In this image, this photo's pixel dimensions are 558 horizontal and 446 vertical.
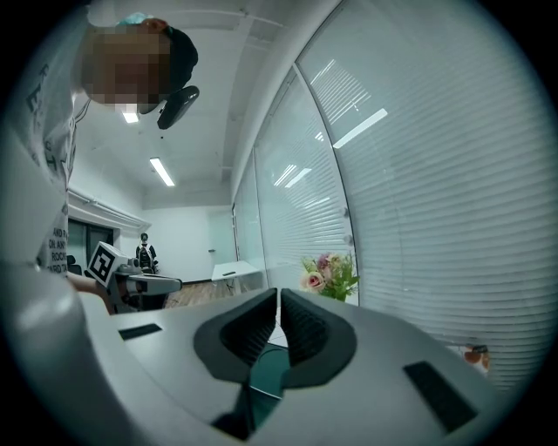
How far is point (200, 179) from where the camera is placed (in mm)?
4128

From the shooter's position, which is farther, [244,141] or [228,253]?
[228,253]

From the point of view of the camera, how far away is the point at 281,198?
1002 millimetres

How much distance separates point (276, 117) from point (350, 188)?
103.5 centimetres

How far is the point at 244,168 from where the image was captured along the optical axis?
7.205 ft

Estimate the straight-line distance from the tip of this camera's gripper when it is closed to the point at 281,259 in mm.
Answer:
996

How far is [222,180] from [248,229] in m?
3.436

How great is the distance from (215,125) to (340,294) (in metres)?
3.287

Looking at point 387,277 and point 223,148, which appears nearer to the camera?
point 387,277

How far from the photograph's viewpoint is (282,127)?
915 mm

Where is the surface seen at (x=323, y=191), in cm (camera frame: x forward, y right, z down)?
(59.3, 20.5, -15.3)

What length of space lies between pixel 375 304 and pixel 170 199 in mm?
5509

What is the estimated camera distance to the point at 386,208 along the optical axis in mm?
347

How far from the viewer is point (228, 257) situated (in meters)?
4.292

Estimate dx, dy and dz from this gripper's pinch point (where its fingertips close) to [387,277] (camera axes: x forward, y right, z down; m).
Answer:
(0.238, 0.365, 0.127)

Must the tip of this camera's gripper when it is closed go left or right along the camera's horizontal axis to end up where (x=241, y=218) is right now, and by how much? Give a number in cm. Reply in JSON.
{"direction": "left", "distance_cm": 80.4}

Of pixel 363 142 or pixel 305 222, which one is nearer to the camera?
pixel 363 142

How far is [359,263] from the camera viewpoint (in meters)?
0.443

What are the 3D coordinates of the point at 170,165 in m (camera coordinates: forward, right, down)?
(2.972, -3.180, -1.680)

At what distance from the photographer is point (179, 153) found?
265.1cm

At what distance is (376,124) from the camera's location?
0.322 metres

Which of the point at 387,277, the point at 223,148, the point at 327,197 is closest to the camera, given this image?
the point at 387,277

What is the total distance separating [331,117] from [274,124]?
77.2 centimetres

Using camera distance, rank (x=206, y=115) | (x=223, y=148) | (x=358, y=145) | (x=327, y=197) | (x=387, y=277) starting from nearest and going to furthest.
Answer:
1. (x=387, y=277)
2. (x=358, y=145)
3. (x=327, y=197)
4. (x=206, y=115)
5. (x=223, y=148)

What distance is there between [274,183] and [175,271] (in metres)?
4.553

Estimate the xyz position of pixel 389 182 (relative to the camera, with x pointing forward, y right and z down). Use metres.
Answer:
(0.329, 0.342, -0.128)

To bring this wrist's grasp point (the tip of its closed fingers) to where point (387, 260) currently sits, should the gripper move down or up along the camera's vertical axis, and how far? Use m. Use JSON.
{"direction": "down", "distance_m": 0.069}
